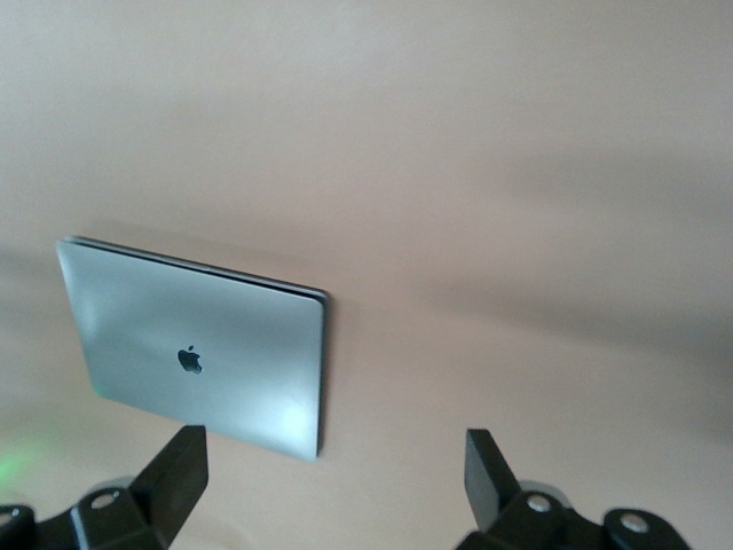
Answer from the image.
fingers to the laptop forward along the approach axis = 31.0 cm
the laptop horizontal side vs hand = left
